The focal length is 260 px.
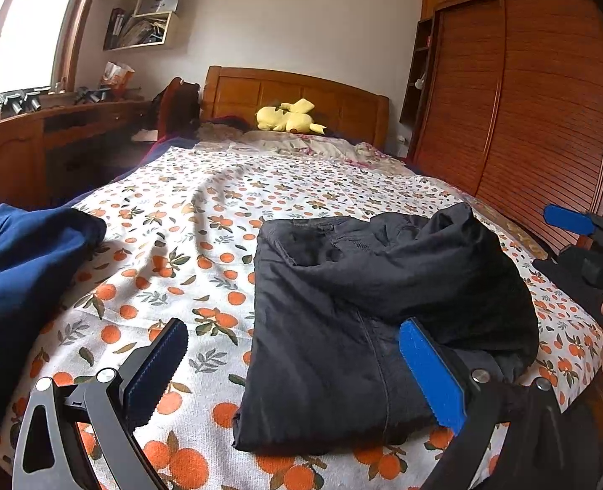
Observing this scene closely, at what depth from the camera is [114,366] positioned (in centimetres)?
15.3

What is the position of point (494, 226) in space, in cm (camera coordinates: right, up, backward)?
(67.3, 6.7, -71.7)

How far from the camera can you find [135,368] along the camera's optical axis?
0.07 meters

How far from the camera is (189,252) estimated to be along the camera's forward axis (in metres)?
0.34

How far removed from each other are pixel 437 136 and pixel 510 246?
1.17 meters

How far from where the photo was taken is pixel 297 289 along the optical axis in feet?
0.81

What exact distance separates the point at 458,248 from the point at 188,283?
295mm

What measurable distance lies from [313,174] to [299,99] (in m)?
1.18

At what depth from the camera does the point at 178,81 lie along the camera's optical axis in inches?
37.57

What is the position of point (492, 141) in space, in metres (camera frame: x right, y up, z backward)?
(1.005, 0.543, -1.000)

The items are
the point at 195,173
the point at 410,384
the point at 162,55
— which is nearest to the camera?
the point at 410,384

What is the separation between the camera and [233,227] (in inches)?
17.58

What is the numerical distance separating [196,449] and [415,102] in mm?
2435

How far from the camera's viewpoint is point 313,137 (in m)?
1.64

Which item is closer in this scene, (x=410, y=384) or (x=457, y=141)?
(x=410, y=384)

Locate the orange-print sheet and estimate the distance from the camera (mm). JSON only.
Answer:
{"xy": [195, 259], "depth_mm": 329}

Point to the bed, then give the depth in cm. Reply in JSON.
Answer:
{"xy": [220, 200], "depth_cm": 54.1}

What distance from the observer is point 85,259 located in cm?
25.8

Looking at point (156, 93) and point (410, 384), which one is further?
point (156, 93)

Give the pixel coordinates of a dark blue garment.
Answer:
[14,276]
